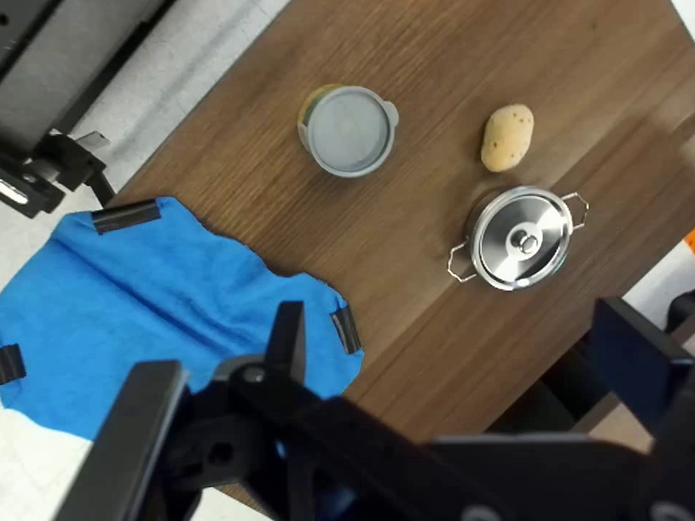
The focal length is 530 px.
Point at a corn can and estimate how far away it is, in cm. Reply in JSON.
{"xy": [350, 134], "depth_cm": 39.6}
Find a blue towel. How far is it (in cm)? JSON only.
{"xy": [116, 333], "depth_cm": 46.0}
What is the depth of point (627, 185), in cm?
52.1
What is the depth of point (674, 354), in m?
0.126
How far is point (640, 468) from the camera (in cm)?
7.8
